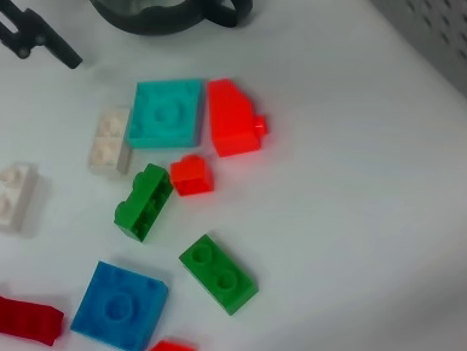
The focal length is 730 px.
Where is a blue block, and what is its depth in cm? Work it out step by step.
Pixel: (120, 309)
Edge pixels: (85, 293), (157, 322)
Size in the image = √((157 − 85)² + (322 − 293)²) = 78 px
Physical size ≈ 3.3 cm
Distance from the camera = focal length × physical size / size in the image = 730 × 3.3 / 78 = 30.9 cm
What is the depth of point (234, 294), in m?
0.290
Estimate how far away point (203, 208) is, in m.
0.320
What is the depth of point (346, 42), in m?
0.333
